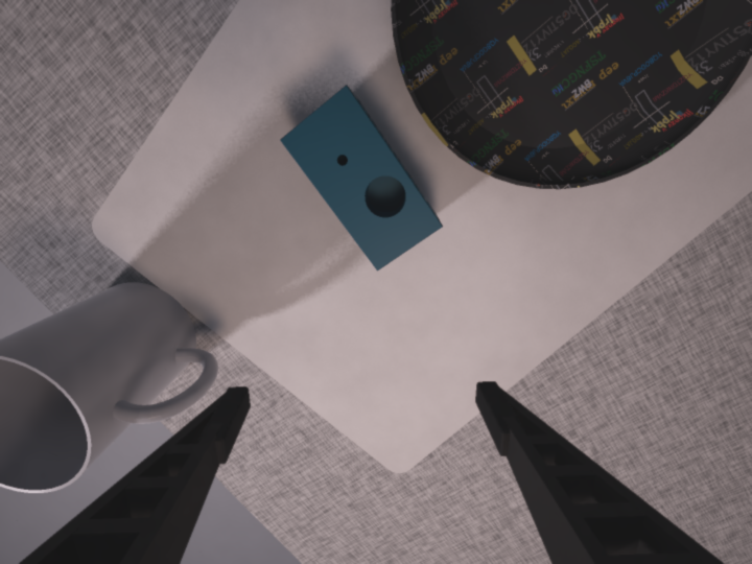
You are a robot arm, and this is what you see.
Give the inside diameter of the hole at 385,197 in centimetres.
2
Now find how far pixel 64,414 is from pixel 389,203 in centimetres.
26
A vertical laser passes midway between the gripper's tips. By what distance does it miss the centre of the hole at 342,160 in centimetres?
7
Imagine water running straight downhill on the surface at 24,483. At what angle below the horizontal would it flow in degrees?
90
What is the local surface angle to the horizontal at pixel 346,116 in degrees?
0
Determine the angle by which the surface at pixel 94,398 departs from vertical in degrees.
0
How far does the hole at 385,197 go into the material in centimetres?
2
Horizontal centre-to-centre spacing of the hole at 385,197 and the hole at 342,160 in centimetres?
3
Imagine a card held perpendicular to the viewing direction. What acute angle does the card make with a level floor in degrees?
18
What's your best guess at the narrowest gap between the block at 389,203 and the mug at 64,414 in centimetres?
13
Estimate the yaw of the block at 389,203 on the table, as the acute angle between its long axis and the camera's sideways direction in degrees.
54
